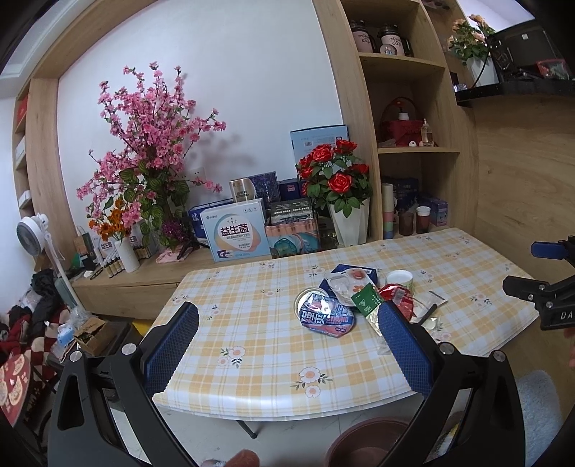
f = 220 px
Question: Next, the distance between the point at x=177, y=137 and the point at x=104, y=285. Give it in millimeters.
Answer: ~931mm.

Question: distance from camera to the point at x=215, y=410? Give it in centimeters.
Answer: ~31.3cm.

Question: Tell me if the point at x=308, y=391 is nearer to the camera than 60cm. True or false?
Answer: True.

